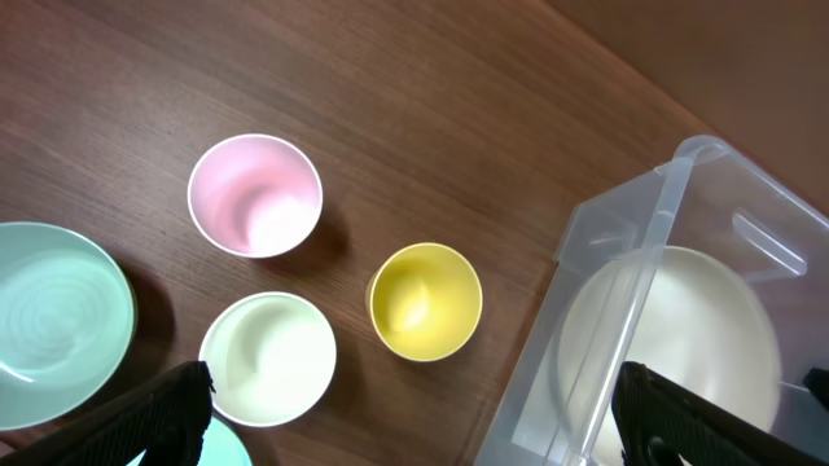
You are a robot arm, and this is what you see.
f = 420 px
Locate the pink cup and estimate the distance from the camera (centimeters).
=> 255,194, 33.0 cm
